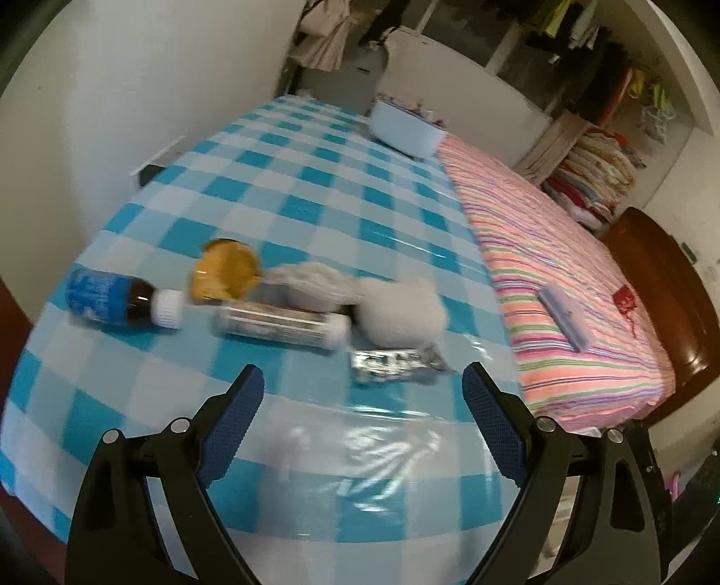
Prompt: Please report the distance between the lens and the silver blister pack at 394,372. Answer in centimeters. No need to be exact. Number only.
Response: 24

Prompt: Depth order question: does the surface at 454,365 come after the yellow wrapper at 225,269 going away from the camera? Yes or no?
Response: Yes.

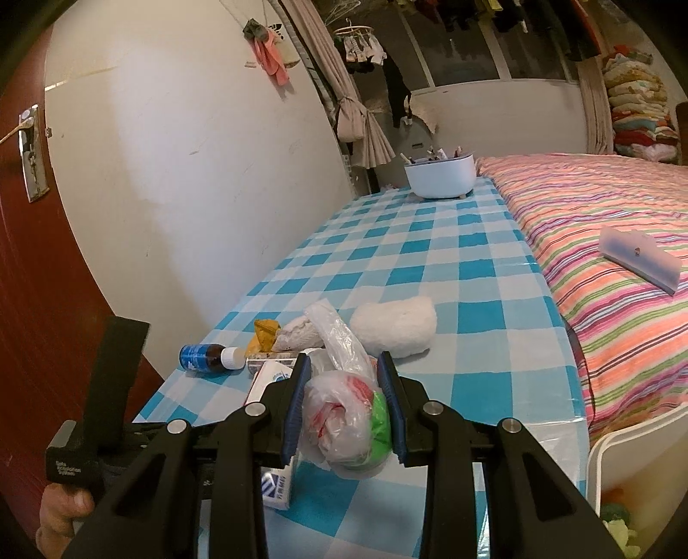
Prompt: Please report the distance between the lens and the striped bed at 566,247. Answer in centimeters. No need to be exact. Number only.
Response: 31

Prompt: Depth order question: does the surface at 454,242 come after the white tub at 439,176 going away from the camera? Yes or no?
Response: No.

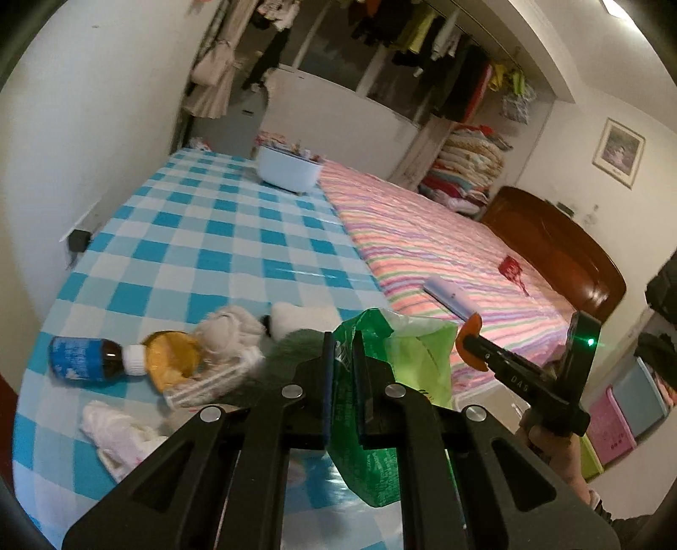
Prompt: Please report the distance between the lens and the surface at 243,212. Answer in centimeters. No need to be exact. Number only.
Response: 54

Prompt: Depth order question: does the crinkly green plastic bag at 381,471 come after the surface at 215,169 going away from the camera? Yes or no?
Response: No.

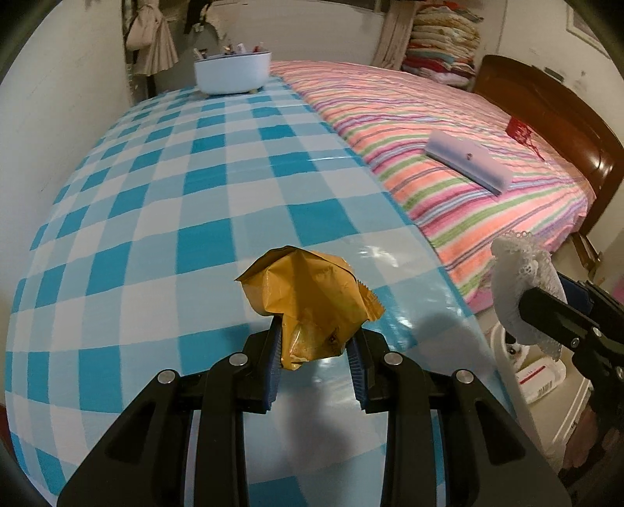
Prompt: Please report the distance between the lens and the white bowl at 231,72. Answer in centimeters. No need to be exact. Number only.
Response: 43

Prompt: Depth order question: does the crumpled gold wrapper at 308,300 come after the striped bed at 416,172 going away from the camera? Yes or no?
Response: No.

